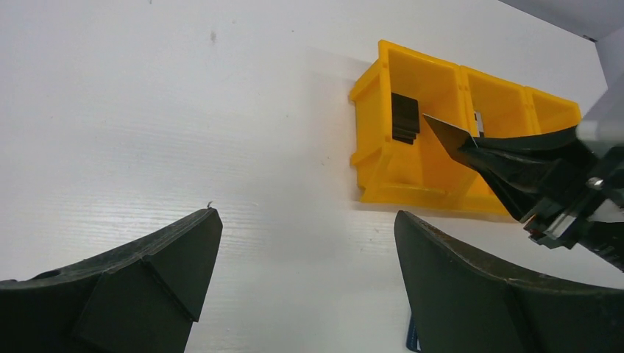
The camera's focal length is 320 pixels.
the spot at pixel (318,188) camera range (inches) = 15
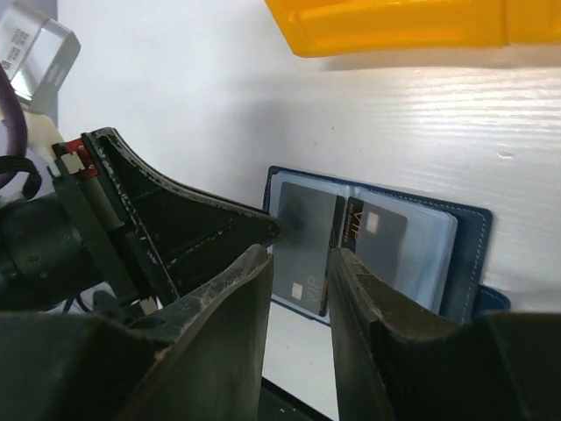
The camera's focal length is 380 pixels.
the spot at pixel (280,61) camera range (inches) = 11
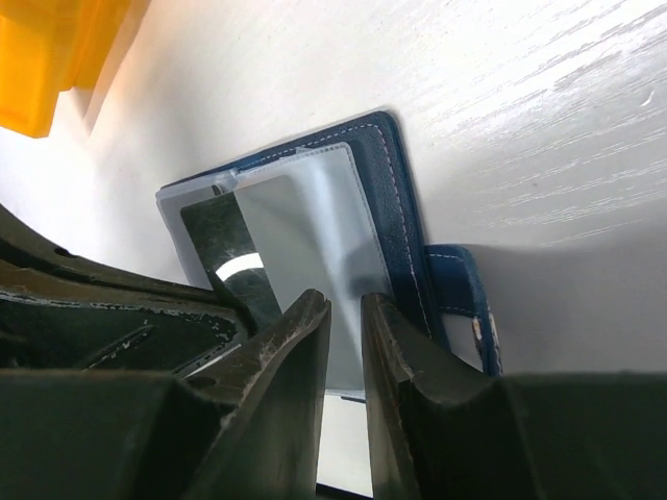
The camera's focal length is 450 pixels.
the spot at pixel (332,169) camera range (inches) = 6
